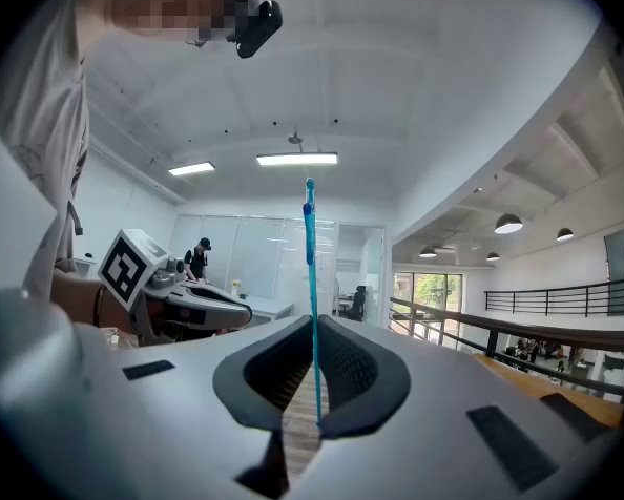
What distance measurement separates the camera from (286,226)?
3029mm

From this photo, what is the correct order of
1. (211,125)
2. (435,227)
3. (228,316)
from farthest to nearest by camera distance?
1. (435,227)
2. (211,125)
3. (228,316)

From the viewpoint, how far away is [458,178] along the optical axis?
1.011m

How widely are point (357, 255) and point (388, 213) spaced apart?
58.14 inches

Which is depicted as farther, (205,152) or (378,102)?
(205,152)

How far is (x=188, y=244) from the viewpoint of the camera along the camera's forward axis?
10.803ft

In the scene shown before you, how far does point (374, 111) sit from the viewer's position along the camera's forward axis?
1.784 meters

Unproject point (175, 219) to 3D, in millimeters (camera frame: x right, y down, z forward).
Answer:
(-3659, -779, 3505)

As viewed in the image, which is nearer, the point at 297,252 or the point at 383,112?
the point at 383,112

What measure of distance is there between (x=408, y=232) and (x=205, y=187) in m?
4.698

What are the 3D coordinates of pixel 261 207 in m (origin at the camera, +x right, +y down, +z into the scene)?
(-1.069, -0.880, 3.175)

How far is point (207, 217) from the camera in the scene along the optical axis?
3.346 m

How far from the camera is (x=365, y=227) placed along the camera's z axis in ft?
9.439

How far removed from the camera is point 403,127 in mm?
1885

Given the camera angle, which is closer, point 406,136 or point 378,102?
point 378,102

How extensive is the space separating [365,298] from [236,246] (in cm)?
297.6

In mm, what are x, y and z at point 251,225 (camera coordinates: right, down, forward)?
(-1241, -497, 3132)

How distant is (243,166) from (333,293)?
130.59 inches

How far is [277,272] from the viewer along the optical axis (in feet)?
9.485

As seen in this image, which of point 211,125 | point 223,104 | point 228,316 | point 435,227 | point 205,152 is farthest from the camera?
point 435,227

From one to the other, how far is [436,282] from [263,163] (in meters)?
7.156

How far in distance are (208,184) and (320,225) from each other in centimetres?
316.0

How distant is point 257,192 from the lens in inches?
127.96
